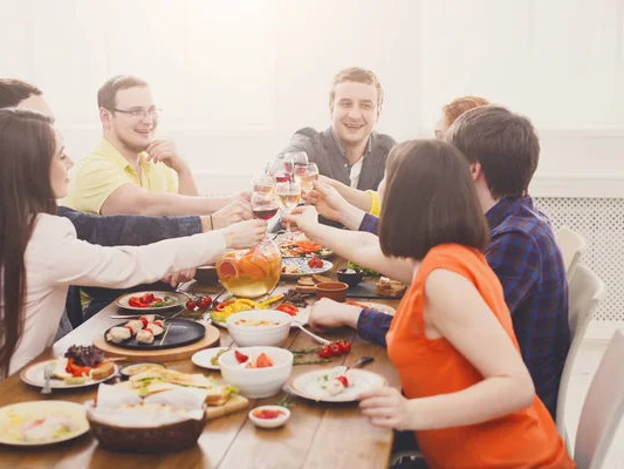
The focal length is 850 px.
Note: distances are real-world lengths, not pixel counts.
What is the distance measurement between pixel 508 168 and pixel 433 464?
2.47 feet

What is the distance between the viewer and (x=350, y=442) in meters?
1.49

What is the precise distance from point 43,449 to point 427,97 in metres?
3.77

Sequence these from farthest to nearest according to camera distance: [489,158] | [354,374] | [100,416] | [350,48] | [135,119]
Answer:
[350,48] > [135,119] > [489,158] > [354,374] > [100,416]

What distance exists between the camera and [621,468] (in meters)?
3.18

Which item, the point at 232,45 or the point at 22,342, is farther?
the point at 232,45

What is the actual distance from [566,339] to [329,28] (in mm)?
2982

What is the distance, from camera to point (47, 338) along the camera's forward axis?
7.08 ft

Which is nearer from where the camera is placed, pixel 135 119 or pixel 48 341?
pixel 48 341

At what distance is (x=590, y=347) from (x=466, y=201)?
3.28 meters

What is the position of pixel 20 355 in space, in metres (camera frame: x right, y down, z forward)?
(-0.71, 0.30, 2.08)

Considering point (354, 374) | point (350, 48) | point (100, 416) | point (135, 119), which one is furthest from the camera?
point (350, 48)

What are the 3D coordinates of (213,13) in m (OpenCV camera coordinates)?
(-0.58, -1.29, 5.00)

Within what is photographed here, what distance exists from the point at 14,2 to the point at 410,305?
427 cm

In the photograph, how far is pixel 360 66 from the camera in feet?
15.5

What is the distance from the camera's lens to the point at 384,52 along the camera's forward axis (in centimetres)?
469

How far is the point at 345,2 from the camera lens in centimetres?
468

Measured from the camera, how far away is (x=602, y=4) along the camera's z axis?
465cm

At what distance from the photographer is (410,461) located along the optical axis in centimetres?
203

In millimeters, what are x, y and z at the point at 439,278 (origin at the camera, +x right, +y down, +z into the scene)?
(237, 82, 1585)

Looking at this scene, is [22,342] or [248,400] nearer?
[248,400]

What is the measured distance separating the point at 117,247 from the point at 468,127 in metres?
0.95

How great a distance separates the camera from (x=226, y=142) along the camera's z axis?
4.98 m
